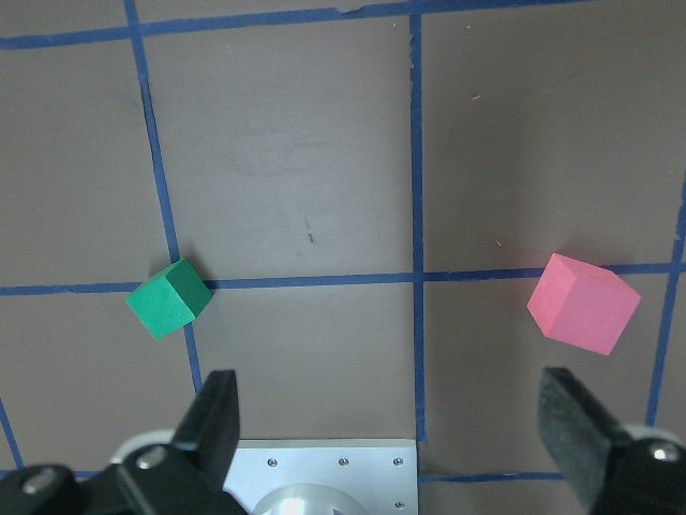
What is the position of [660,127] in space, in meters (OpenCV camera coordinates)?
(0.264, -0.110, 0.426)

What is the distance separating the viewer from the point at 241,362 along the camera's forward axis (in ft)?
1.736

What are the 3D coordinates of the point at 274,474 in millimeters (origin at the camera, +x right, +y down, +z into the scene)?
(-85, 243, 558)

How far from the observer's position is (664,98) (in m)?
0.418

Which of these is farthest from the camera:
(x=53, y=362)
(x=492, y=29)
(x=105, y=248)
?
(x=53, y=362)

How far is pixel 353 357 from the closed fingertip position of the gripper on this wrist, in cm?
36.6

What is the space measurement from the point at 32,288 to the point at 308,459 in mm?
341

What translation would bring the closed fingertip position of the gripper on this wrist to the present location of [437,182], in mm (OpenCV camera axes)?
(67, -105, 295)

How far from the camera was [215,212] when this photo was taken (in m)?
0.477

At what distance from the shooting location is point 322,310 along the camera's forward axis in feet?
1.653

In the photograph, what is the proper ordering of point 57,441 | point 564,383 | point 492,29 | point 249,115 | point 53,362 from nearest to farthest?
point 564,383 < point 492,29 < point 249,115 < point 53,362 < point 57,441

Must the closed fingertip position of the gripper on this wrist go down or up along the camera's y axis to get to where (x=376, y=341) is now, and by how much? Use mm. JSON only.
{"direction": "down", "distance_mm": 48}

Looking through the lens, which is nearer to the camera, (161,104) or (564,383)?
(564,383)

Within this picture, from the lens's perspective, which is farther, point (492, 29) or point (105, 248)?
point (105, 248)

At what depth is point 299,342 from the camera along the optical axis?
517mm

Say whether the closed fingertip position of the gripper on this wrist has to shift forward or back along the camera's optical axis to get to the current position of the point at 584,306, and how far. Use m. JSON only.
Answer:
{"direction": "forward", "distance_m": 0.258}

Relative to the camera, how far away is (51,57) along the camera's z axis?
0.439 m

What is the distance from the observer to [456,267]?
48.0 cm

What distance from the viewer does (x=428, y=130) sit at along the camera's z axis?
1.442 ft

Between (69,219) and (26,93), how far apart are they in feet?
0.388

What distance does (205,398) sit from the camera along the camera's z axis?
0.124 metres

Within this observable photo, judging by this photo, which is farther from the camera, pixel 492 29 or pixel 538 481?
pixel 538 481

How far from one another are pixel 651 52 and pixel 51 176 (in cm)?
54.1

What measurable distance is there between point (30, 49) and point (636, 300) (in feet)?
1.844

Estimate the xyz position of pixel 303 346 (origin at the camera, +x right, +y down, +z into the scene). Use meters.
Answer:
(-0.049, 0.093, 0.518)

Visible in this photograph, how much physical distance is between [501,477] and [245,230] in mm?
390

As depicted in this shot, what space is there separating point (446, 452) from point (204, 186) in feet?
1.246
